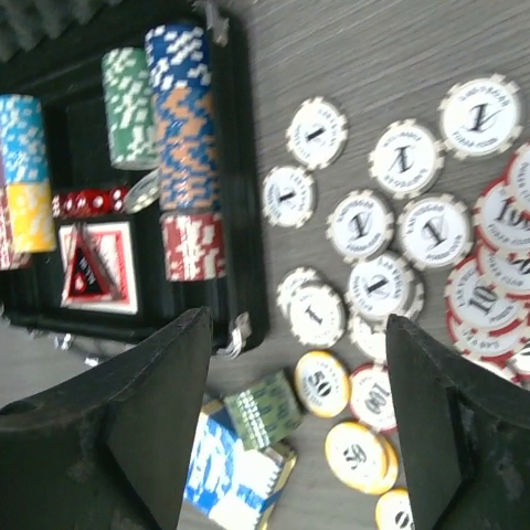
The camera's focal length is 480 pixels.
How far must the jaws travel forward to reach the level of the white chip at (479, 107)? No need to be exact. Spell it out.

twelve centimetres

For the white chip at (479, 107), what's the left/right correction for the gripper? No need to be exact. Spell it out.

eight centimetres right

